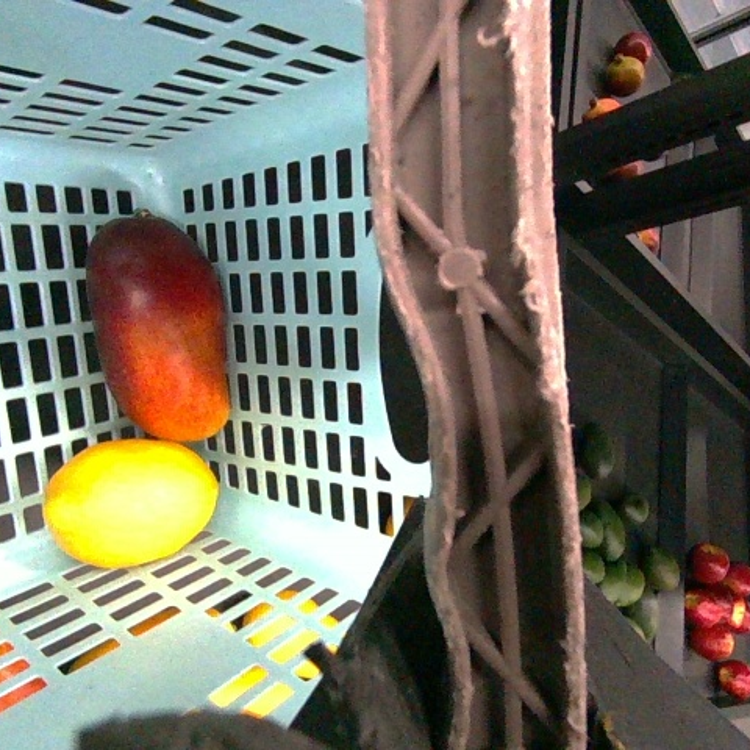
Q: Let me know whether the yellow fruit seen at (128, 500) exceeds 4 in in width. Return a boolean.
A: false
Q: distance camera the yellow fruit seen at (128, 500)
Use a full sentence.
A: From where the picture was taken, the yellow fruit seen at (128, 500) is about 28.6 cm away.
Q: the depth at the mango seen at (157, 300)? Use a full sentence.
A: Measured from the camera, the mango seen at (157, 300) is 28.5 cm away.
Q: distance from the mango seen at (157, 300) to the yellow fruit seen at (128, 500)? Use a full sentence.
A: The distance of the mango seen at (157, 300) from the yellow fruit seen at (128, 500) is about 9.3 cm.
